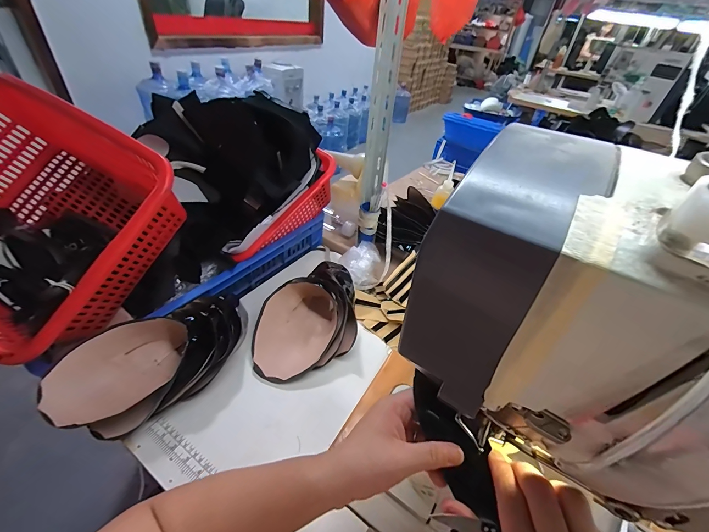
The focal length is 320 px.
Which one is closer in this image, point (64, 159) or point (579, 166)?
point (579, 166)

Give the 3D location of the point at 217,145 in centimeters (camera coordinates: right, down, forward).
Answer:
(-28.2, -24.5, 64.8)

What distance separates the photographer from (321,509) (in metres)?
0.280

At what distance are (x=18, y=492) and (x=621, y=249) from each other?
1616 millimetres

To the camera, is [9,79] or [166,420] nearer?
[166,420]

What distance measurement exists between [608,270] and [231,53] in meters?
2.743

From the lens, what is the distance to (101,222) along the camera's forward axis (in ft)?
1.903

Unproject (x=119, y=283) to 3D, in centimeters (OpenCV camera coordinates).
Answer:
(-36.1, 2.8, 48.7)

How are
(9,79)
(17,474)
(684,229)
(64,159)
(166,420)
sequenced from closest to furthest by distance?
(684,229)
(166,420)
(9,79)
(64,159)
(17,474)

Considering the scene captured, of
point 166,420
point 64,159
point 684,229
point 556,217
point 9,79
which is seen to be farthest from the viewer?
point 64,159

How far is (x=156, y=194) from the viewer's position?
1.463 ft

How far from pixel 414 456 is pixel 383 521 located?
7.36 inches

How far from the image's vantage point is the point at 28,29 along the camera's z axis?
1.601 m

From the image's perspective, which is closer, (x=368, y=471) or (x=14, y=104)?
(x=368, y=471)

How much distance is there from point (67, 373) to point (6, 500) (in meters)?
1.073

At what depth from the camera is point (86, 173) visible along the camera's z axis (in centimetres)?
61.2

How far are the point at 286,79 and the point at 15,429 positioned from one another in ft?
8.467

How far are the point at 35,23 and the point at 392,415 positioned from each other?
2.594m

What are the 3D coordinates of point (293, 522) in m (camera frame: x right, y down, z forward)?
(-0.055, 0.230, 0.285)

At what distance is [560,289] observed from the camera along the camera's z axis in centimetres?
11.6

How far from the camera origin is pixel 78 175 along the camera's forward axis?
606mm

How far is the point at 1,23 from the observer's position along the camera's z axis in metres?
1.531

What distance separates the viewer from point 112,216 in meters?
0.581
